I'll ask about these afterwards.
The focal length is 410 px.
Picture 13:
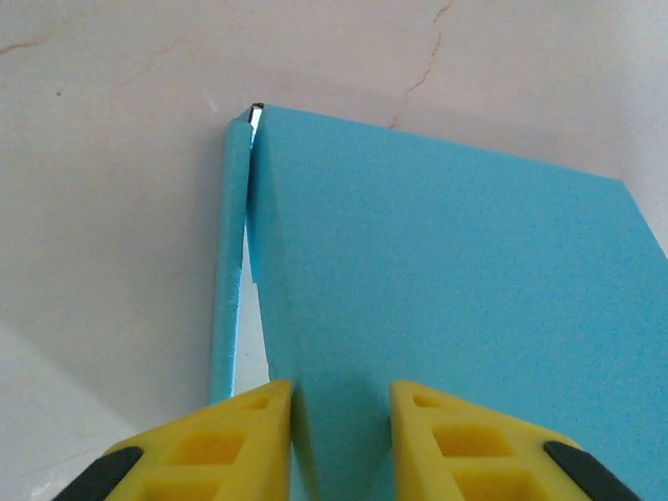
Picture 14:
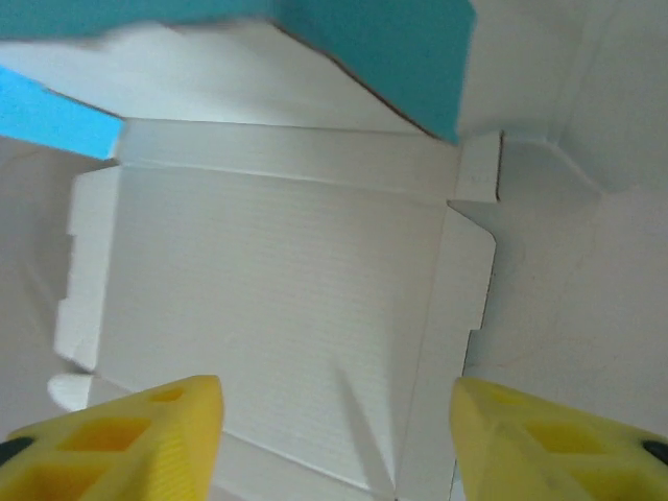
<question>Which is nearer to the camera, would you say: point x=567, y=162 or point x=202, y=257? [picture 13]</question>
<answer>Point x=202, y=257.</answer>
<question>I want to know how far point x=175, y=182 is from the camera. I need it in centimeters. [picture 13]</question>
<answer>13.4 centimeters.</answer>
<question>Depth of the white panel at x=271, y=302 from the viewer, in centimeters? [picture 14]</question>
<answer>20.1 centimeters.</answer>
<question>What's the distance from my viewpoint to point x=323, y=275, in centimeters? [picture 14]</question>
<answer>19.0 centimeters.</answer>
